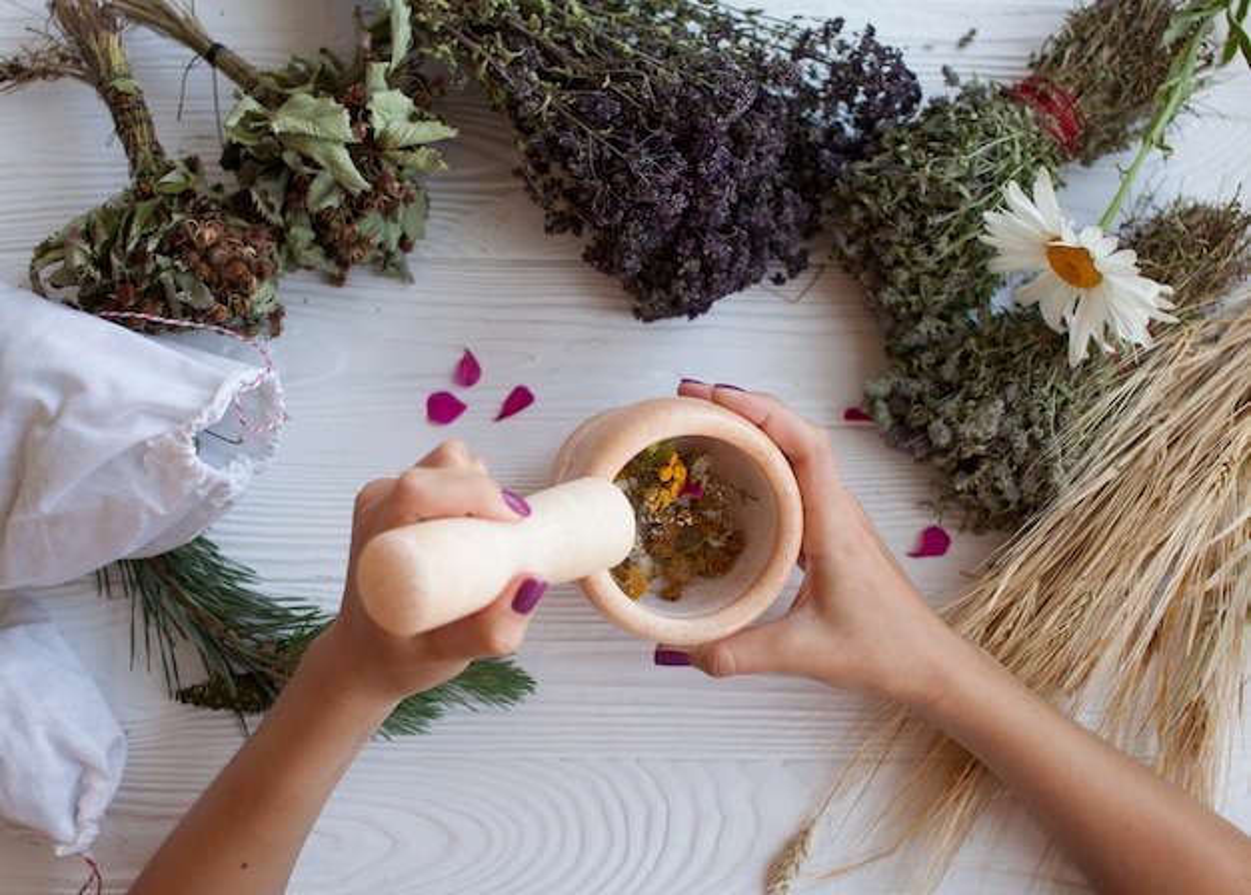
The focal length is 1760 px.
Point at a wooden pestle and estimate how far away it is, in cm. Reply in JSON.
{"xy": [492, 554], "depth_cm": 66.1}
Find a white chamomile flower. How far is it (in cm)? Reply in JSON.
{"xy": [1074, 272], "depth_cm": 87.2}
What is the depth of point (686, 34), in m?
0.888
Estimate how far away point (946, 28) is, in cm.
96.3
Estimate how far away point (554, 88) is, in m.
0.868
